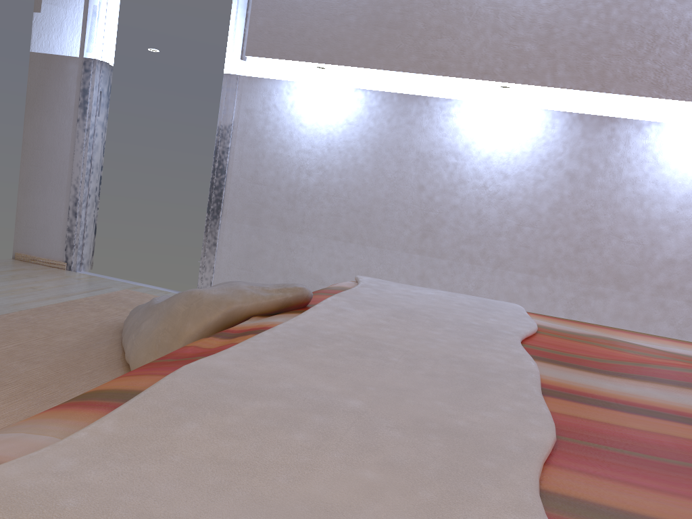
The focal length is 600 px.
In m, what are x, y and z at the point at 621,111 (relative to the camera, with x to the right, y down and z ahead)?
(1.33, -0.72, 2.91)

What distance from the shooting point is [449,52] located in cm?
287

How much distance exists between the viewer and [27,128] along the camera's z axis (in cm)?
377

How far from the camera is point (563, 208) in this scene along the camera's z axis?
118 inches

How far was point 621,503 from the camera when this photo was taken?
0.63 m

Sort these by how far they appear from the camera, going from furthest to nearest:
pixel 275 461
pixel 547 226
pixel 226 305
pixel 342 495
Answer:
pixel 547 226 → pixel 226 305 → pixel 275 461 → pixel 342 495

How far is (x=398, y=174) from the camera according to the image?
3.20m

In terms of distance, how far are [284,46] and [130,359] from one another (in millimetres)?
2199

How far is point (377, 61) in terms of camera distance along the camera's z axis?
296 centimetres

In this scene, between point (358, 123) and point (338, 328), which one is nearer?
point (338, 328)

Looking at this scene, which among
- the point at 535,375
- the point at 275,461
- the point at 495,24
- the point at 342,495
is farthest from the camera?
the point at 495,24

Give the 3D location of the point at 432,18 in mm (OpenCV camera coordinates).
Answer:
(417, -1157, 2879)

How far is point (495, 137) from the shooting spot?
3063 mm

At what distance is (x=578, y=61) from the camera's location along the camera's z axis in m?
2.73

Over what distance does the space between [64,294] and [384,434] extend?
9.53 ft

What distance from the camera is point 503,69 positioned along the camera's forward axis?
9.24ft

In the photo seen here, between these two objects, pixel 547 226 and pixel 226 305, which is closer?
pixel 226 305

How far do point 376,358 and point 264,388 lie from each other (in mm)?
277

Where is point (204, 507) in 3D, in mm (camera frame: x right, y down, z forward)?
(-114, 200, 484)

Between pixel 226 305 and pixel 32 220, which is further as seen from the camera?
pixel 32 220

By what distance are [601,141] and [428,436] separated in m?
2.65

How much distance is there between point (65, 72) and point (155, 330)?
298cm

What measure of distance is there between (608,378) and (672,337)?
2089 millimetres
